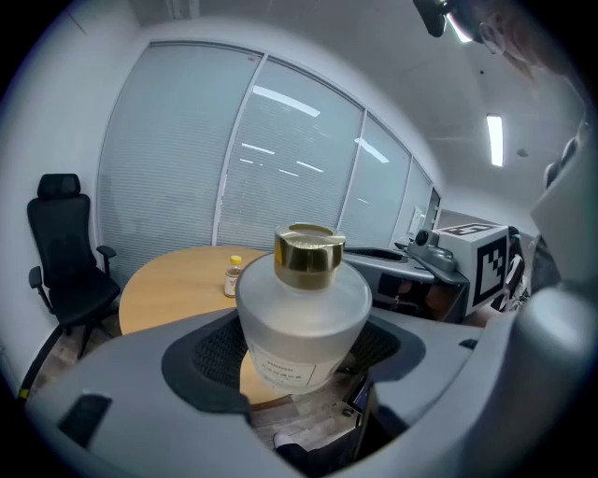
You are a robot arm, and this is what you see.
range to point (203, 307): 415 millimeters
the container seen at (302, 316) camera depth: 49 millimeters
depth of point (393, 224): 1827 millimeters
the container seen at (302, 316) ↔ point (393, 224) distance: 2261 millimeters
closest to lens, point (251, 156) or point (298, 217): point (251, 156)
depth of point (186, 228): 866 millimeters
point (276, 200) observed depth: 1081 millimeters
